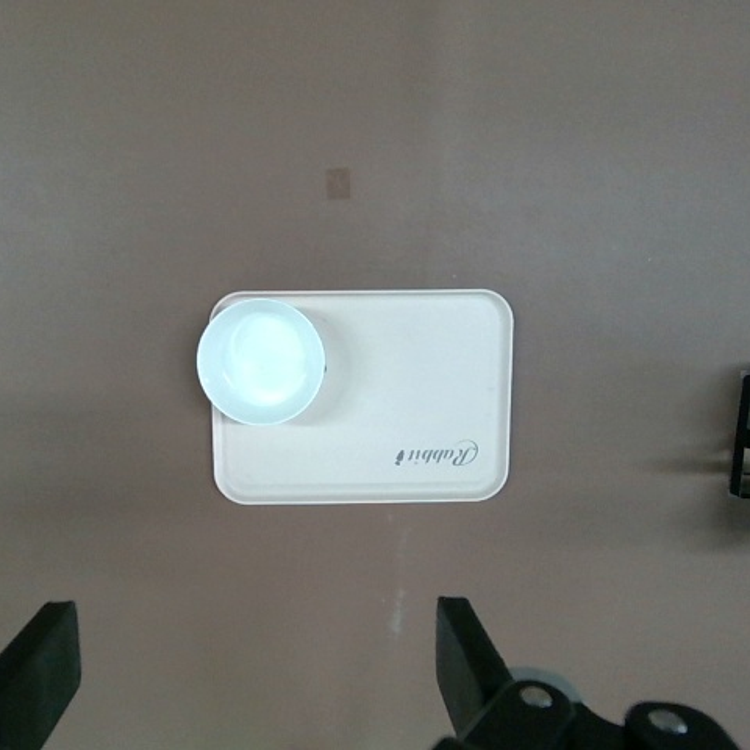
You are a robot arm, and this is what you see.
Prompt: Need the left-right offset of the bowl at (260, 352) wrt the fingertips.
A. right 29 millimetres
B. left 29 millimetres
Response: B. left 29 millimetres

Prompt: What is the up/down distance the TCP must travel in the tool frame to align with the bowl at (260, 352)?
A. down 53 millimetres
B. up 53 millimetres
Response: B. up 53 millimetres

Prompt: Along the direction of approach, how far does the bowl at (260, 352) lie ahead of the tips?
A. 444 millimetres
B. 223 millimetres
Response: A. 444 millimetres

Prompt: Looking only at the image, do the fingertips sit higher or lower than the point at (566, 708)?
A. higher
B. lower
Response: A. higher

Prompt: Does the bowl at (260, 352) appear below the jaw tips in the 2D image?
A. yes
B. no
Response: B. no

